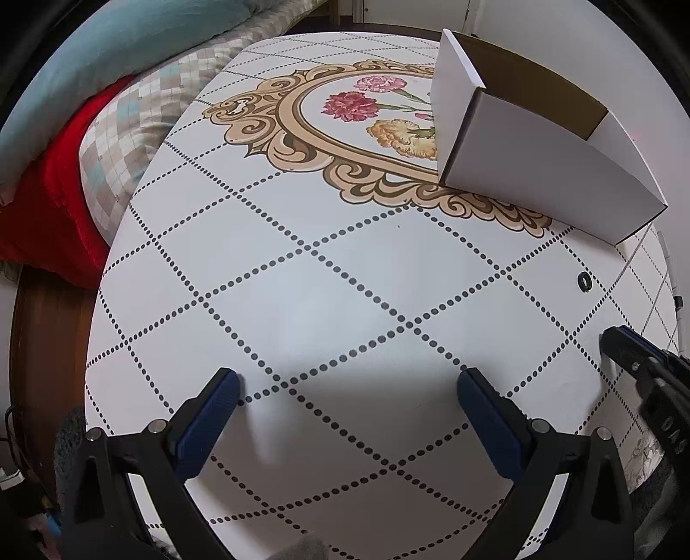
### depth of the spot at x=184, y=156 relative to the box located at x=548, y=172, how much more
Options: 8.8 centimetres | 3.1 centimetres | 5.2 centimetres | 14.7 centimetres
5.2 centimetres

### Who's farther from the camera here, the round table located at x=302, y=280 or the floral medallion located at x=358, y=108?
Options: the round table | the floral medallion
the floral medallion

### Measure how far the round table located at x=302, y=280 and the floral medallion located at x=358, y=108 are from each other.
Options: 9.7 centimetres | 33.4 centimetres | 22.1 centimetres | 14.6 centimetres
14.6 centimetres

### please estimate depth for the spot at x=521, y=370
Options: 5.4 centimetres | 11.2 centimetres | 47.6 centimetres | 23.1 centimetres
11.2 centimetres

### closer one? the spot at x=228, y=80 / the spot at x=234, y=153
Options: the spot at x=228, y=80 | the spot at x=234, y=153
the spot at x=234, y=153

### Find the depth of the spot at x=294, y=186.
Options: 49.7 centimetres | 14.4 centimetres | 26.8 centimetres | 92.2 centimetres
14.4 centimetres

### how far apart the spot at x=294, y=186 and the box located at x=548, y=172
Options: 10.3 centimetres | 4.9 centimetres | 14.9 centimetres | 7.1 centimetres
14.9 centimetres

